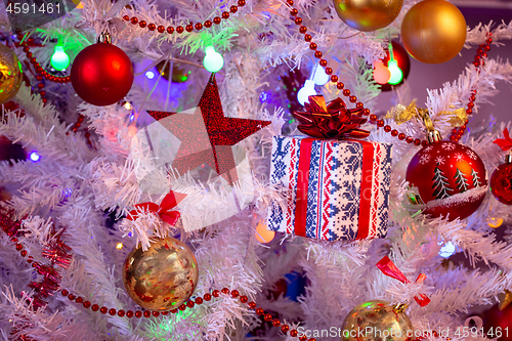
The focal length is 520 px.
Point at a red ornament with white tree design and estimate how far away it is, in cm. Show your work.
Pixel: (446, 179)
Edge pixels: (415, 155), (479, 205)
Size in the image = √((479 - 415)² + (205 - 155)²) = 81 px
Real size ≈ 7.5 cm
Distance from the camera = focal length × real size / size in the image = 520 × 7.5 / 81 = 48.1 cm
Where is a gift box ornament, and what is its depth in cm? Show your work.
Pixel: (331, 176)
Edge pixels: (321, 95), (339, 240)
Size in the image = √((339 - 321)² + (240 - 95)²) = 146 px
Real size ≈ 11.7 cm
Distance from the camera = focal length × real size / size in the image = 520 × 11.7 / 146 = 41.7 cm
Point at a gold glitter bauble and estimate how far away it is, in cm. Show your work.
Pixel: (161, 274)
Edge pixels: (126, 291), (195, 259)
Size in the image = √((195 - 126)² + (291 - 259)²) = 76 px
Real size ≈ 6.2 cm
Distance from the camera = focal length × real size / size in the image = 520 × 6.2 / 76 = 42.4 cm
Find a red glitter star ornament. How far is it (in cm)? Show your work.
Pixel: (208, 134)
Edge pixels: (148, 111), (233, 144)
Size in the image = √((233 - 148)² + (144 - 111)²) = 91 px
Real size ≈ 8.8 cm
Distance from the camera = focal length × real size / size in the image = 520 × 8.8 / 91 = 50.3 cm
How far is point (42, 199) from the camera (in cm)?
52.4
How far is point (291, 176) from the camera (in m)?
0.425
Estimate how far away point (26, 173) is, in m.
0.550
